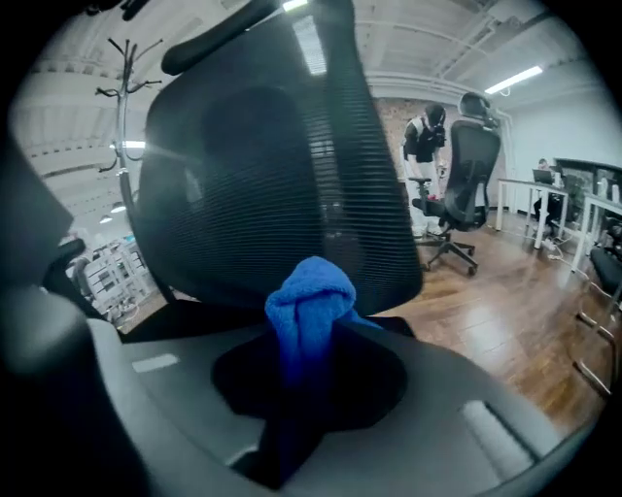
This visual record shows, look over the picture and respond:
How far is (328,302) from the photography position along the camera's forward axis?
0.085 metres

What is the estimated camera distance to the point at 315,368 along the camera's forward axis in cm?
7.4

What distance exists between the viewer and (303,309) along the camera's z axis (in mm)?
82

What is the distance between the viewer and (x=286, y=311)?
8.0cm

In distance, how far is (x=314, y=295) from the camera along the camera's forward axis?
0.084 meters

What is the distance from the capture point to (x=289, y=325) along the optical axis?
78 millimetres

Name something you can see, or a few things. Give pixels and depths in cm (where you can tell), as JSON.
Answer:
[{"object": "mesh backrest", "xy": [272, 164]}, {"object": "bunched cloth", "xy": [309, 297], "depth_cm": 8.4}]
